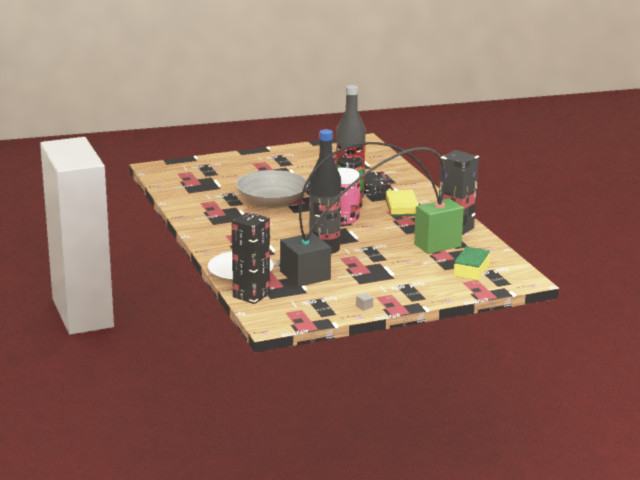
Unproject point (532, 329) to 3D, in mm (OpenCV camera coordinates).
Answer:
(733, 309, 4792)

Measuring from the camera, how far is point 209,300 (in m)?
4.965

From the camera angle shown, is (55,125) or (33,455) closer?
(33,455)

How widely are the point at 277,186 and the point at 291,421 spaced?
34.77 inches

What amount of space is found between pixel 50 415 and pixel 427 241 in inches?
59.64

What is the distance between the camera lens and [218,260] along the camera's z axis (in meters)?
3.288

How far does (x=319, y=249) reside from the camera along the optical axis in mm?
3178

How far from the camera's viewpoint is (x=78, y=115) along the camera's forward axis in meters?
6.458

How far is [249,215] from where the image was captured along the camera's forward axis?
3085 mm

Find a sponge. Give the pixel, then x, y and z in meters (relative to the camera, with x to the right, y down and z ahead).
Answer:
(471,263), at (0.352, 0.055, 3.226)

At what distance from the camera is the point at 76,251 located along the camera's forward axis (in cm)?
460.6

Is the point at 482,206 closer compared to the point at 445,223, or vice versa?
the point at 445,223

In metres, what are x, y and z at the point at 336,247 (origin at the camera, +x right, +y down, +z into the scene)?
(0.040, 0.018, 3.357)

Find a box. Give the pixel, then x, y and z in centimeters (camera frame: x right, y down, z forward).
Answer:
[461,184], at (34.6, -13.6, 339.6)

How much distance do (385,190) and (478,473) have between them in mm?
903

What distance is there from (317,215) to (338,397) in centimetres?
119.6

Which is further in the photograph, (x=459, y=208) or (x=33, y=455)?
(x=33, y=455)

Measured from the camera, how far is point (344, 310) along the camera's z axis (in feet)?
10.134

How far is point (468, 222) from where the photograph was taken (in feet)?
11.373
